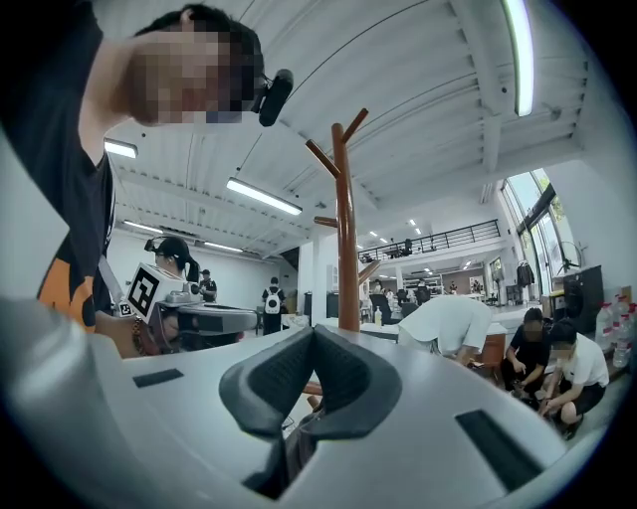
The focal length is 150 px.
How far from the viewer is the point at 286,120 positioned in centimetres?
123.4

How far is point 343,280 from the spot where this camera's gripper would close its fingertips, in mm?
130

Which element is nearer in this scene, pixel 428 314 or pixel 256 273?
pixel 428 314

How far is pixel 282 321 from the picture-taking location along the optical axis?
321.2 centimetres

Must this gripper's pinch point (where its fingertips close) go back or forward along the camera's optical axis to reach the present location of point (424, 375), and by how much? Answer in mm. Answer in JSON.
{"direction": "back", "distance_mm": 64}

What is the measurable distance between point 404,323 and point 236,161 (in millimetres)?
2568

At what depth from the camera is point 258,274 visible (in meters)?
4.29

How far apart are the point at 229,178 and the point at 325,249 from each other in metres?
2.56

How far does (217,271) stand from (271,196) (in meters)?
3.25

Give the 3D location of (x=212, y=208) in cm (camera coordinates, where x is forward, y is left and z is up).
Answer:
(244.9, 200.2, 82.4)

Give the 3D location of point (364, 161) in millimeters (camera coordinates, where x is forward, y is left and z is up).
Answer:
(1751, -613, 1184)

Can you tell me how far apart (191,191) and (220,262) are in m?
2.39

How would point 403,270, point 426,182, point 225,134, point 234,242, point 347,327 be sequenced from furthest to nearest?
point 403,270, point 234,242, point 426,182, point 225,134, point 347,327

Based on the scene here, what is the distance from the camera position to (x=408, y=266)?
566.0cm

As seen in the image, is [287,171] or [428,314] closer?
[428,314]

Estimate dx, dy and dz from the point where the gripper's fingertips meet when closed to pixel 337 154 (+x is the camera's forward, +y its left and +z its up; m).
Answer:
(0.197, -0.052, 0.273)

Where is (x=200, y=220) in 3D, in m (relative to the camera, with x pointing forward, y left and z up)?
(3.191, 2.972, 0.796)

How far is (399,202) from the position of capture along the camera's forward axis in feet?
7.58

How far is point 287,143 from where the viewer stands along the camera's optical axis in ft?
4.66

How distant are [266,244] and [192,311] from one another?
4.41 metres

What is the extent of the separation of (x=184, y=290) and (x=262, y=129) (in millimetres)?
1709

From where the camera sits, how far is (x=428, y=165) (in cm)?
164.7

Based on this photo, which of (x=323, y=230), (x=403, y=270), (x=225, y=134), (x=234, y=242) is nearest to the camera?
(x=225, y=134)

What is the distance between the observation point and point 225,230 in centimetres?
379.9

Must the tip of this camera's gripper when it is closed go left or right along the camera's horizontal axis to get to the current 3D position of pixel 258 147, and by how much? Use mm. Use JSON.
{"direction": "left", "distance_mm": 713}

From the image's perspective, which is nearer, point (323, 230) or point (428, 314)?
point (428, 314)

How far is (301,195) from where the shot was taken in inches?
98.89
